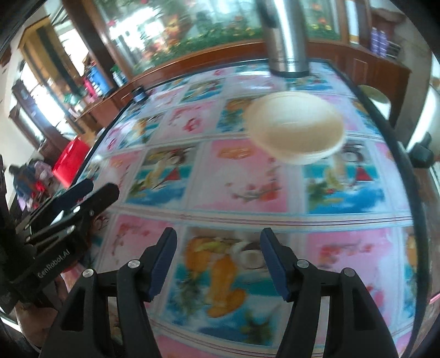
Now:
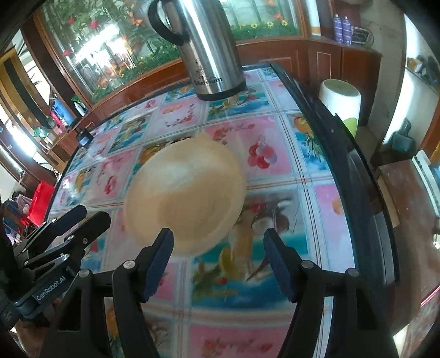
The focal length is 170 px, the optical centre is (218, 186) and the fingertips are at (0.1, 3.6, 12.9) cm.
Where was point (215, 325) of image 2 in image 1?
[328, 231]
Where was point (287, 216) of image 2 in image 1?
[362, 154]
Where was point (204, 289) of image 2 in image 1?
[317, 198]
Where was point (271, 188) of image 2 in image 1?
[348, 136]
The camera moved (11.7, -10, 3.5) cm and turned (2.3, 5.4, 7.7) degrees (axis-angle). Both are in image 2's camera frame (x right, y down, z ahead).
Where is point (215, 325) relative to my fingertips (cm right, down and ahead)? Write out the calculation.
Match in image 1: (328, 231)
Lens distortion: too large to triangulate
Depth by eye: about 12.7 cm
Right of the camera: about -0.3 cm
Down from the camera: about 13.8 cm
From the fingertips = (right, down, depth) - fingertips = (-0.3, 13.8, 12.7) - (0.1, 3.6, 12.9) = (-0.4, 10.2, -0.2) cm
Between the fingers? no
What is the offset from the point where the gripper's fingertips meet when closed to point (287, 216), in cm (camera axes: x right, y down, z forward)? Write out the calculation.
Match in image 1: (362, 154)
Lens distortion: too large to triangulate
Depth by eye: about 17.0 cm
Right of the camera: about 7.4 cm
Down from the camera: about 3.2 cm
From the fingertips = (right, down, depth) - fingertips = (7.4, 3.2, 17.0) - (0.1, 3.6, 12.9) = (7.3, -0.4, 4.1) cm
Between the fingers? no
